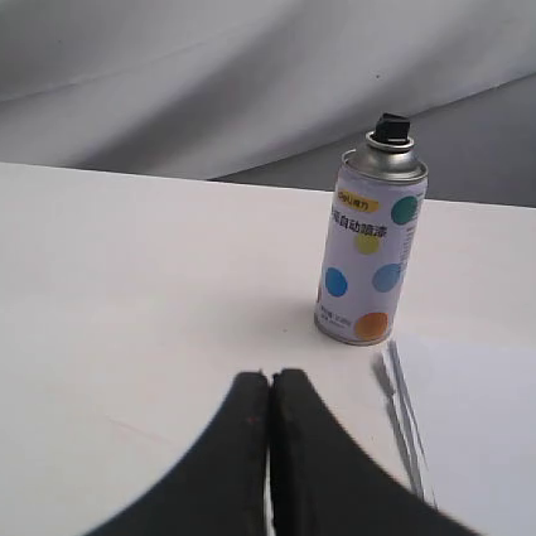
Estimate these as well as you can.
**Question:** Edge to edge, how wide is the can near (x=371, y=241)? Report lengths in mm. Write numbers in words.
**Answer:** fifty-nine millimetres

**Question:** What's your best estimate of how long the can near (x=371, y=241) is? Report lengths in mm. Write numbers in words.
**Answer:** one hundred sixty-three millimetres

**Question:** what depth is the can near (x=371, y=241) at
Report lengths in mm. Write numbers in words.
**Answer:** four hundred thirteen millimetres

